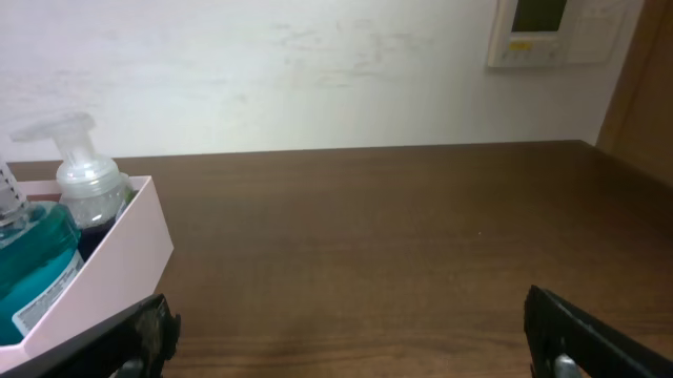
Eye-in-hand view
Query: Work out how far the small wall panel at pixel <547, 30> is from the camera's viewpoint. Roughly is fine. Answer in a sentence.
Result: The camera depth at the small wall panel at pixel <547, 30> is 56 cm.
Query: Work out how far the point at <241, 49> is from the camera's viewpoint. Roughly is fine. Tell me briefly.
Result: The camera depth at the point at <241, 49> is 54 cm.
Query: Work out how far the point at <659, 251> is from the camera's viewpoint. Roughly is fine. Tell me briefly.
Result: The camera depth at the point at <659, 251> is 38 cm.
Query: Work out how far the point at <98, 161> is from the camera's viewpoint. Roughly is fine. Tell me briefly.
Result: The camera depth at the point at <98, 161> is 27 cm.
